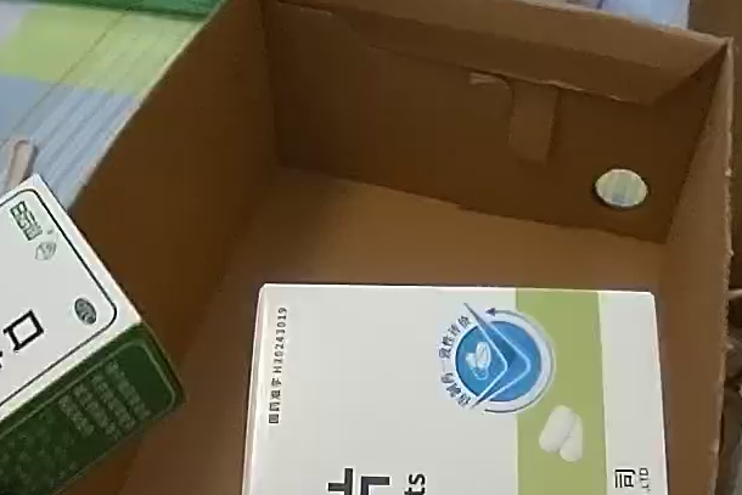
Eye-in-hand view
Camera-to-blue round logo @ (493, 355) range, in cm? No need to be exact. Maybe 13 cm.
